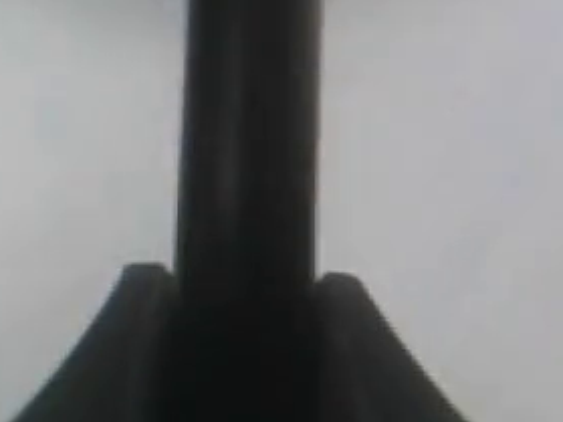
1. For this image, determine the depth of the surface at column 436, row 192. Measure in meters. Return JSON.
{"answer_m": 0.274}
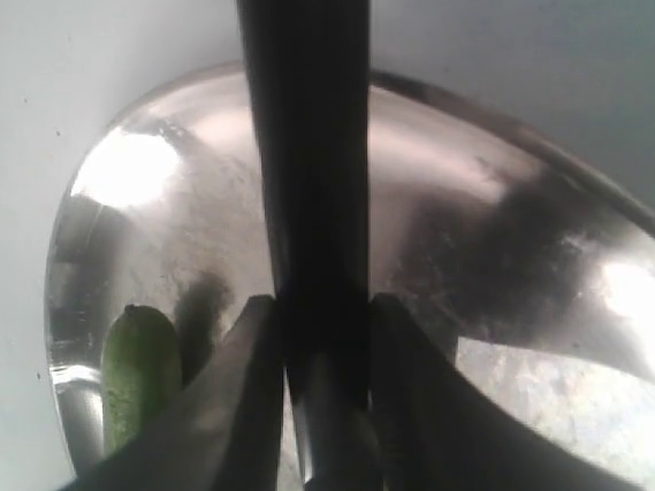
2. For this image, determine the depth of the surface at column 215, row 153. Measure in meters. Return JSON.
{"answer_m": 0.185}
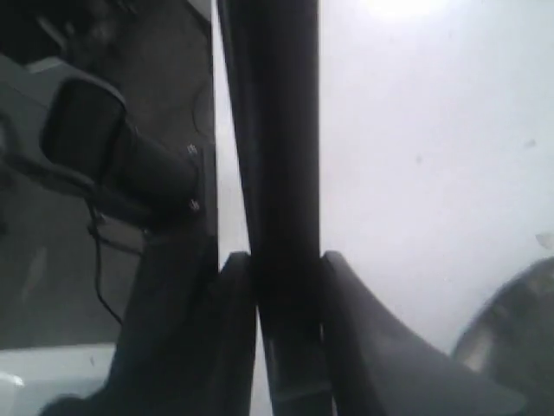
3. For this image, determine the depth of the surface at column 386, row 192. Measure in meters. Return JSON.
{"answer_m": 0.375}
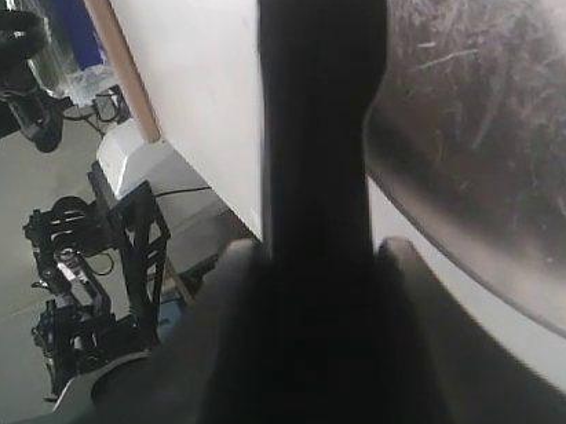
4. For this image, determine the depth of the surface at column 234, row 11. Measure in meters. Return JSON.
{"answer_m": 0.387}
